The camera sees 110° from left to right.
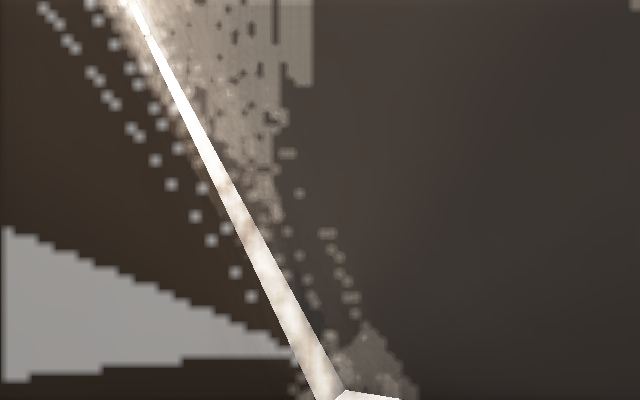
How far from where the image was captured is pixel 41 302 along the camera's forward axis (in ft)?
0.07

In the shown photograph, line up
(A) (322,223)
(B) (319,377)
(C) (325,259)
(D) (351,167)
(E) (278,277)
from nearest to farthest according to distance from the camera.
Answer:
(D) (351,167) < (A) (322,223) < (C) (325,259) < (B) (319,377) < (E) (278,277)

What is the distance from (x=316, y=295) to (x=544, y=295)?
1.148ft

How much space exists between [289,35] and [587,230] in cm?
13.0

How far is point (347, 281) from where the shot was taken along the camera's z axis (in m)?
0.20

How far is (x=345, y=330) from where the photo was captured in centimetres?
29.5

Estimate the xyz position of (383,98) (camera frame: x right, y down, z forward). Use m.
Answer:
(0.022, -0.035, 0.078)

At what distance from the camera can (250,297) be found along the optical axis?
0.731ft

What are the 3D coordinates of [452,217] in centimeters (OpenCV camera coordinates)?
(4.4, 0.6, 7.4)

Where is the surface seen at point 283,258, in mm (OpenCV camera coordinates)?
(-93, 149, 575)

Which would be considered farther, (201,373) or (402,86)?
(402,86)

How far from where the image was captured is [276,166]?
9.59 inches

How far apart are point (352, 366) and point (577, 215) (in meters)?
0.42

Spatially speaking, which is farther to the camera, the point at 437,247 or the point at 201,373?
the point at 437,247

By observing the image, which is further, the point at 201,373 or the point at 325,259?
the point at 325,259

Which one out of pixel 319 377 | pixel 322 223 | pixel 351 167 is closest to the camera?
pixel 351 167

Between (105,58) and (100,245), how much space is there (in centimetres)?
11.7

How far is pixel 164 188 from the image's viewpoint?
9.5cm

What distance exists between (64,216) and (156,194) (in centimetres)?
5.3

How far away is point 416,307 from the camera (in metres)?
0.12

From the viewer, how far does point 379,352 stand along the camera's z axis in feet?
0.68

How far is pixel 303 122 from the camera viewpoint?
0.14 meters

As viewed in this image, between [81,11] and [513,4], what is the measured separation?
0.16 meters
